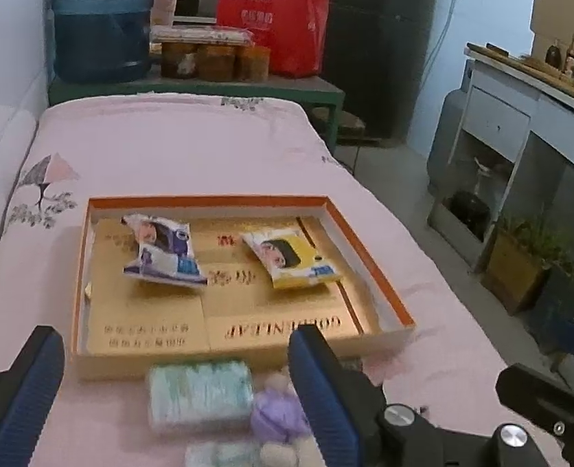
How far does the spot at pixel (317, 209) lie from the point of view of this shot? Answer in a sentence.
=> The camera is 54.4cm from the spot at pixel (317, 209).
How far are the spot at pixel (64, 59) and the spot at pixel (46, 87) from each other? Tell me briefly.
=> roughly 11.2cm
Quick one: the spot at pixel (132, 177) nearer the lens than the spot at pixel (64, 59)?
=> Yes
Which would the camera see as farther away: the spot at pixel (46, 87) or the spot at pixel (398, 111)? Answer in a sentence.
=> The spot at pixel (398, 111), it's more distant.
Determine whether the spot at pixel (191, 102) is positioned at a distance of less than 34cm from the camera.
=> No
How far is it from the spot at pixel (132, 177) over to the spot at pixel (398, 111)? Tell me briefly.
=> Roughly 218.7cm.
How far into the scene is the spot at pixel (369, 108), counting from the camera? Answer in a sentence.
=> The depth is 232.9cm.
